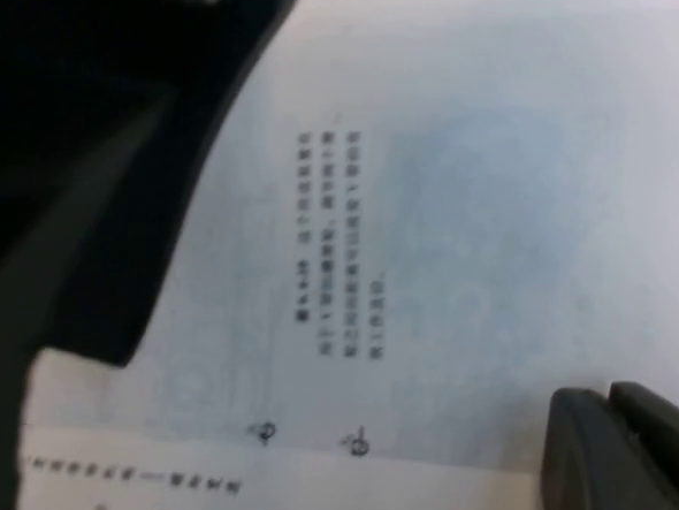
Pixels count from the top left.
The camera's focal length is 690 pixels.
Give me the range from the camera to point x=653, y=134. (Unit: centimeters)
12.9
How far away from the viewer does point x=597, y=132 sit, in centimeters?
13.1
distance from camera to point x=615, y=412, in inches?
4.0
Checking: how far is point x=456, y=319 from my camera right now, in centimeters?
13.1
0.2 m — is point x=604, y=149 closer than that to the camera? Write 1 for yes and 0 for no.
1
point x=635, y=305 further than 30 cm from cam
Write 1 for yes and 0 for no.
0
